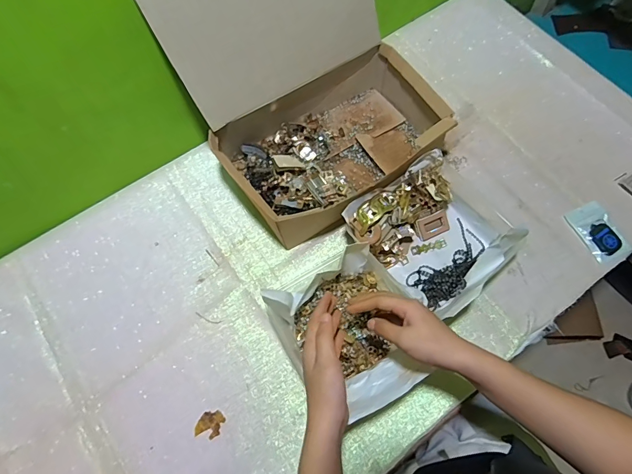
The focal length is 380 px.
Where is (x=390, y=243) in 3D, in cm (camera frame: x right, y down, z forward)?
(11.4, 0.9, 56.1)

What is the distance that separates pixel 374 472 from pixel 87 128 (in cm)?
60.9

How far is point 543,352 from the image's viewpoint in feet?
3.698

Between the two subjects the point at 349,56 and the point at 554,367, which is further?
the point at 554,367

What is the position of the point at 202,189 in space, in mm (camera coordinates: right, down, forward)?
(-191, -82, 671)

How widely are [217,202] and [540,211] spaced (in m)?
0.545

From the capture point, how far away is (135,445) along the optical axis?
53.0cm

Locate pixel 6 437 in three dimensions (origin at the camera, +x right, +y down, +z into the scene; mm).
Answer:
(-404, 263, 541)

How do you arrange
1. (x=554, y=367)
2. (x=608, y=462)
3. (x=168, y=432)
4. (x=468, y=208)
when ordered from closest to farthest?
(x=608, y=462) < (x=168, y=432) < (x=468, y=208) < (x=554, y=367)

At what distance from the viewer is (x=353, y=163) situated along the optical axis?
659 millimetres

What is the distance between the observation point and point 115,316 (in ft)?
1.985

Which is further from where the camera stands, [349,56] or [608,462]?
[349,56]

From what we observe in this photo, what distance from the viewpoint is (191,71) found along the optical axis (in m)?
0.526

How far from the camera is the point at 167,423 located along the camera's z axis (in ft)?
1.760

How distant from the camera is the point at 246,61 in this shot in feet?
1.823

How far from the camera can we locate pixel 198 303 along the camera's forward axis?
1.965ft

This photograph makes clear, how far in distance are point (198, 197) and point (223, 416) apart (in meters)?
0.348

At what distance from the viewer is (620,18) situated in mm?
891

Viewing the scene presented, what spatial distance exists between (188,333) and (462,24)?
0.792m

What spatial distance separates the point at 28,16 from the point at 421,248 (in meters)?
0.560

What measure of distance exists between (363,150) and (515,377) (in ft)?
1.416

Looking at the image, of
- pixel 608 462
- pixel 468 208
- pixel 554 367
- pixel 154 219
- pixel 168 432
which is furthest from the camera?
pixel 554 367

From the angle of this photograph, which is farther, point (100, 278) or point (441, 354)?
point (100, 278)
